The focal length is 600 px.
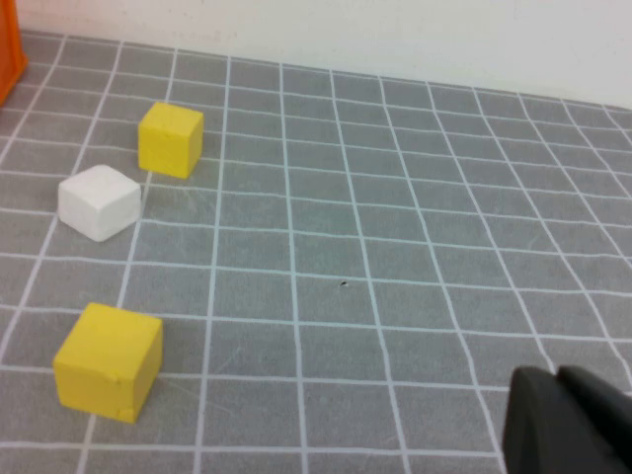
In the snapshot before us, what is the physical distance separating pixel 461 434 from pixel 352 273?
0.12 m

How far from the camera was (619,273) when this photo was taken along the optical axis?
438 millimetres

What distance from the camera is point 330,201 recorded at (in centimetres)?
43.9

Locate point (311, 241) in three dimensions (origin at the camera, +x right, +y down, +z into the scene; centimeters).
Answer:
(-0.1, -0.6, 40.1)

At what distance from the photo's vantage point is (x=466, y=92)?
630 mm

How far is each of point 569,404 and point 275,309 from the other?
0.846 feet

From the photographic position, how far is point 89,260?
0.35 meters

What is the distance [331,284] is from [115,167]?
0.578 feet

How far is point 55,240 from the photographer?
0.36 metres

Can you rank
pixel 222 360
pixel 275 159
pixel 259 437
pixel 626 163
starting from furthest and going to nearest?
pixel 626 163 > pixel 275 159 > pixel 222 360 > pixel 259 437

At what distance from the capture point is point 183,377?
0.988 ft

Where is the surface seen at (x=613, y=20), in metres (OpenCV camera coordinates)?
(0.305, -0.235, 0.613)

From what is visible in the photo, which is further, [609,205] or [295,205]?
[609,205]

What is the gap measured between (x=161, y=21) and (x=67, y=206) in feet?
0.95

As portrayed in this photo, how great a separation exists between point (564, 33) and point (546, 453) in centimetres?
62.8

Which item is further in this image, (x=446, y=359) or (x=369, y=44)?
(x=369, y=44)

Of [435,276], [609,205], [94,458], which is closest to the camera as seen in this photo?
[94,458]

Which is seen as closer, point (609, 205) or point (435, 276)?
point (435, 276)

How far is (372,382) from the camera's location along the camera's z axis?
321 millimetres

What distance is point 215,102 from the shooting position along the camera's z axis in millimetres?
521

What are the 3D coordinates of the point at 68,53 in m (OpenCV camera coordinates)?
(-0.217, -0.174, 0.535)

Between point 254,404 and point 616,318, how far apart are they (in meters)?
0.25

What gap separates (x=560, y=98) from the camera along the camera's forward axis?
0.66 meters
